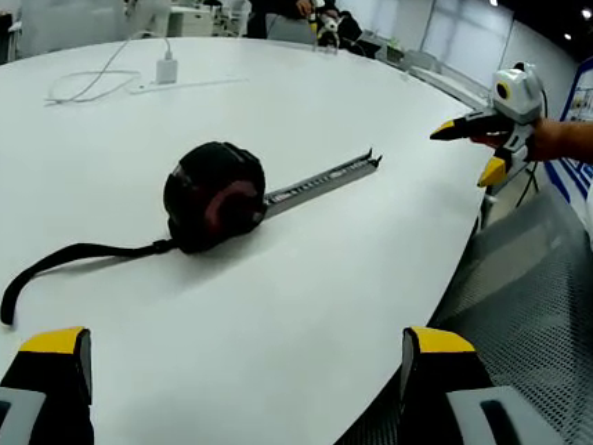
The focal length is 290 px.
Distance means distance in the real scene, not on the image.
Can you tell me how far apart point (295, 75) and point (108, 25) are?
2.586 ft

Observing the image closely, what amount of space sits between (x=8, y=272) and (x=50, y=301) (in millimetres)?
59

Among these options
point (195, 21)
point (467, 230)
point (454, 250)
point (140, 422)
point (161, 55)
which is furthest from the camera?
point (195, 21)

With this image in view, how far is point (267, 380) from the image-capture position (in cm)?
18.2

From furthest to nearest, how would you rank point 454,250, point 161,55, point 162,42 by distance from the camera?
point 162,42, point 161,55, point 454,250

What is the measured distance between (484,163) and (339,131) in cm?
47.5

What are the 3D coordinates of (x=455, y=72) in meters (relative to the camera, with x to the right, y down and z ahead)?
(3.040, -2.631, 4.313)

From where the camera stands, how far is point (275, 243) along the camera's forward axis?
0.28 meters

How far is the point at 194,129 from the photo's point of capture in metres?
0.40

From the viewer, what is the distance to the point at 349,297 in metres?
0.25

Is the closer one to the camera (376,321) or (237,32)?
(376,321)

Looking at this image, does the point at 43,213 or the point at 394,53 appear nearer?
the point at 43,213

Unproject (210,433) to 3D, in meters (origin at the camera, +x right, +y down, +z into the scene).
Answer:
(-0.048, 0.135, 0.145)

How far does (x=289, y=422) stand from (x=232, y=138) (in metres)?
0.36

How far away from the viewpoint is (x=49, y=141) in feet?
0.94

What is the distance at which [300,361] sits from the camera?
7.83 inches

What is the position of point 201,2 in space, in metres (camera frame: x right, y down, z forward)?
(-1.638, -4.074, 4.084)

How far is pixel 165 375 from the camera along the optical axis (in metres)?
0.16

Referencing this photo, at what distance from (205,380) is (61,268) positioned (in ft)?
0.49

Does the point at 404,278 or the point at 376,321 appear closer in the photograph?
the point at 376,321

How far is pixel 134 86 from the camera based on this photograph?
479mm

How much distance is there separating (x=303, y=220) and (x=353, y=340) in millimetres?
140

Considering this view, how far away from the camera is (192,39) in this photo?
3.141ft
